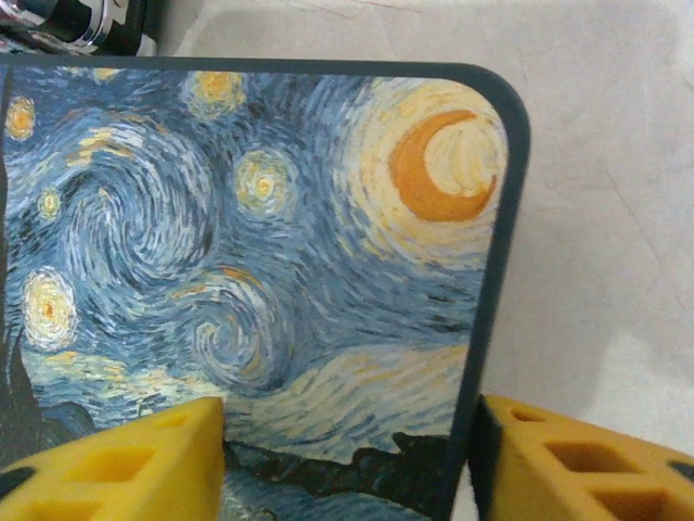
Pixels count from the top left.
Q1. What move in the plane normal to the approach direction makes the tool tip face the painted lid at pixel (249,239) head-on? Round it.
A1. left 2 cm, up 4 cm

Q2. The painted lid at pixel (249,239): still ahead of the fingertips after they advance 3.2 cm in the direction they face?
A2. nope

